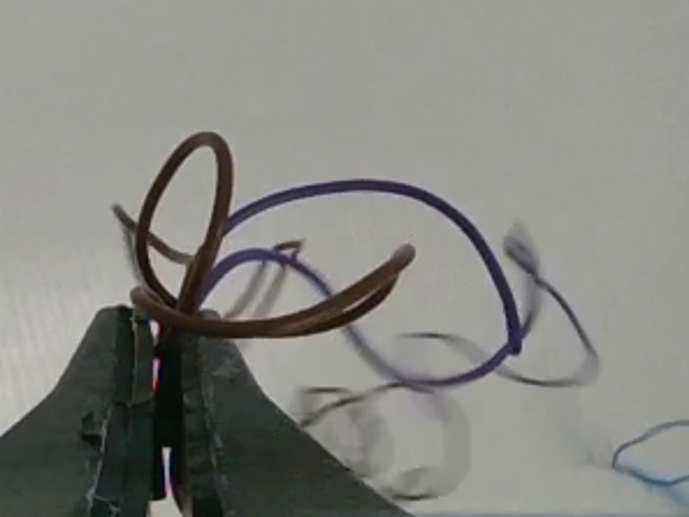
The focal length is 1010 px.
Give the 3D distance separating the surface at (191, 54) and the surface at (402, 89). Use m.
0.124 metres.

What distance separates the surface at (370, 360) from the camera? Use m.
0.521 metres.

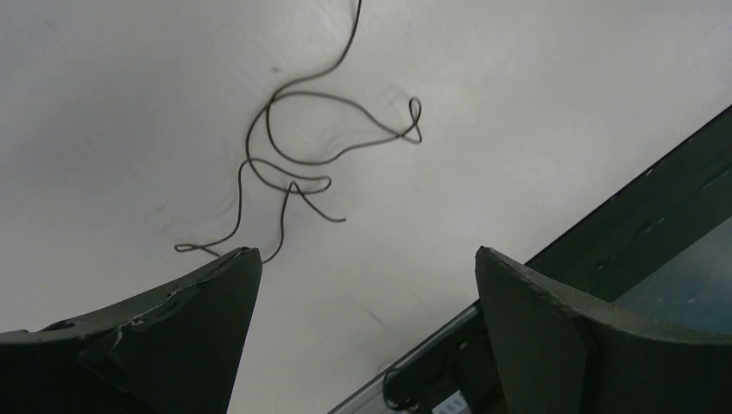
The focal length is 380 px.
Give the 3D distance separating the surface at (269, 66) and the surface at (353, 42). Use m.
0.053 metres.

What distance separates the surface at (615, 245) from the camera? Use m.
0.362 metres.

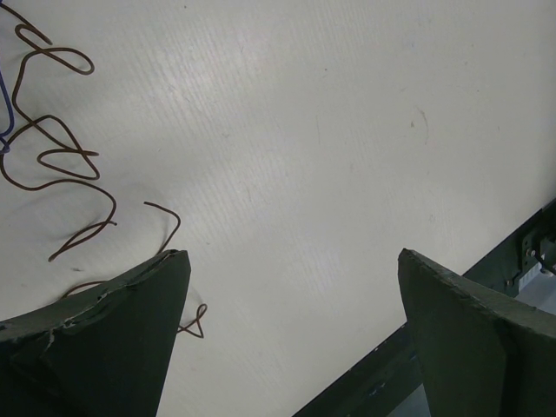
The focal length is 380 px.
Give the 3D distance separating the surface at (518, 27) and the surface at (177, 298). Use m.
0.428 metres.

What distance separates the surface at (20, 400) from the camera? Use m.
0.062 metres.

